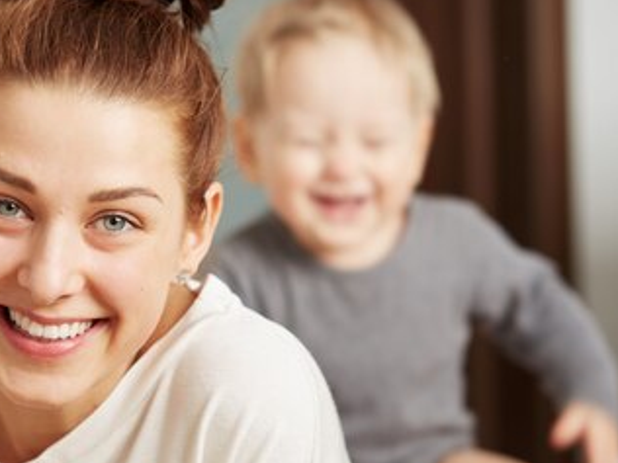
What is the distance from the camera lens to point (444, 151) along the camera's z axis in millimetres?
2875

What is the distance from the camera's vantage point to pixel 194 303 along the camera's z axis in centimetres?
111

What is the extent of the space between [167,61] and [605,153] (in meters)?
1.83

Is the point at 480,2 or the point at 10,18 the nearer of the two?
the point at 10,18

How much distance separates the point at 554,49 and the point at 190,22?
1774 mm

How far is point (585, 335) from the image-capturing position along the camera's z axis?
1852 mm

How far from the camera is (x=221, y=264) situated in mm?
1778

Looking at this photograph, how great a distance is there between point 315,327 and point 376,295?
7 centimetres

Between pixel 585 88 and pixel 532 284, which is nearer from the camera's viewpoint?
pixel 532 284

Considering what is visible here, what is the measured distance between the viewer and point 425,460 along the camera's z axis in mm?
1753

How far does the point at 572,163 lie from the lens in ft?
9.20

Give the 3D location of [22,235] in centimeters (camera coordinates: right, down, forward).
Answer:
(-17, 0, 100)

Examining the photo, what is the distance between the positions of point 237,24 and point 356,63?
97 centimetres

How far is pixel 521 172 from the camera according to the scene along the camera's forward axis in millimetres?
2851

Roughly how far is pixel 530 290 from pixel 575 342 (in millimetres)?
75

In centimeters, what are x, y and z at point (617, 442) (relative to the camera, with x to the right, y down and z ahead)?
(32, 22, 181)

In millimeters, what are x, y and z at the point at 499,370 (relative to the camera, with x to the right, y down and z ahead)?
(316, 231, 2890)

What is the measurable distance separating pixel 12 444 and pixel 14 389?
108 mm

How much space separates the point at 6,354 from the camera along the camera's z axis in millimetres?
1025

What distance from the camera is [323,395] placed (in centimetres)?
108

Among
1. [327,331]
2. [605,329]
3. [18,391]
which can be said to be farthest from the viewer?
[605,329]

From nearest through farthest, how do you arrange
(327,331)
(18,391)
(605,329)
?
(18,391)
(327,331)
(605,329)
